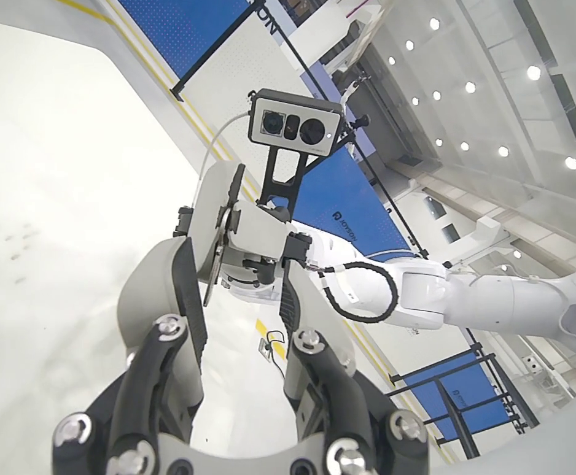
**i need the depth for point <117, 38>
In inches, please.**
94.7 in

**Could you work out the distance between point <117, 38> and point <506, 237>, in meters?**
6.736 m

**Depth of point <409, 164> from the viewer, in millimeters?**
7241 mm

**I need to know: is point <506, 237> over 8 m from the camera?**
no

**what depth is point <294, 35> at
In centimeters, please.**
545.3 cm

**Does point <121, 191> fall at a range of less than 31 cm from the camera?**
no

